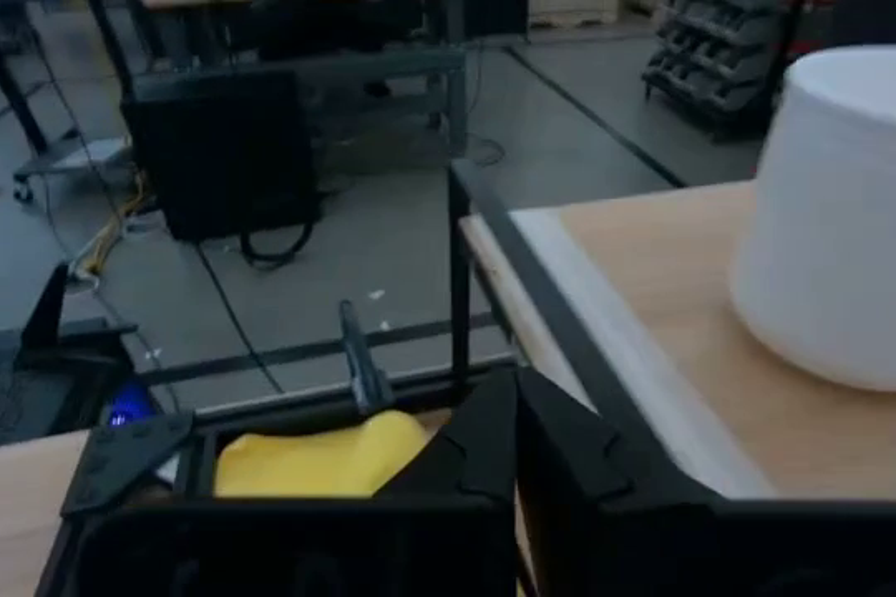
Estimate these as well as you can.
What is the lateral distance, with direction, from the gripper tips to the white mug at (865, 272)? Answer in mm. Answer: 118 right
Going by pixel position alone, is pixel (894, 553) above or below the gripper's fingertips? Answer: below
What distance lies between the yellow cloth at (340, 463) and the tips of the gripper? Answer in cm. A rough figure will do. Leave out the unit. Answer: 23
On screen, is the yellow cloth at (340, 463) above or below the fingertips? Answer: below
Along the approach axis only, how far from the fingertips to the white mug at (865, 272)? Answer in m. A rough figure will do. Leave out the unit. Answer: 0.07
